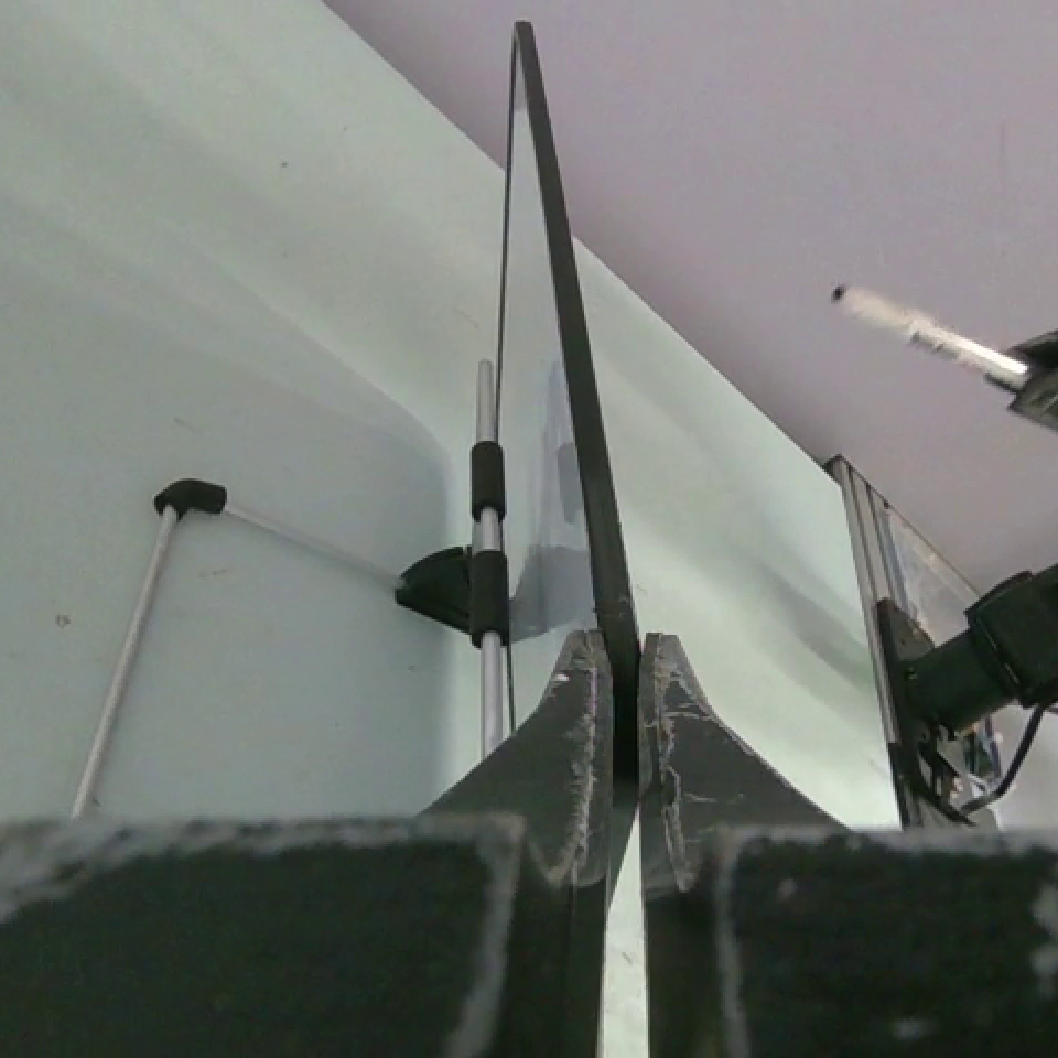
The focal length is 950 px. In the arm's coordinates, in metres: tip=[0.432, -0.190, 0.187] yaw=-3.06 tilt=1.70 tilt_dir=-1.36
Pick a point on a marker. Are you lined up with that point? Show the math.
Marker: pixel (931, 340)
Spot straight below the gripper: (139, 1028)
Offset right in the picture ≈ 0.097 m
Offset up in the picture ≈ 0.176 m
Picture right, in the arm's axes = (cos(yaw), sin(yaw)) = (cos(-3.06), sin(-3.06)) = (-0.997, -0.082)
Picture up, in the arm's axes = (-sin(yaw), cos(yaw)) = (0.082, -0.997)
Move = offset right · picture right + offset up · picture up = 0.097 · (-0.997, -0.082) + 0.176 · (0.082, -0.997) = (-0.082, -0.183) m
New position = tip + move = (0.432, -0.190) + (-0.082, -0.183) = (0.350, -0.373) m
Length of the move = √((-0.082)² + (-0.183)²) = 0.201 m
Lined up (within 0.02 m)? 0.201 ≥ 0.02, so no
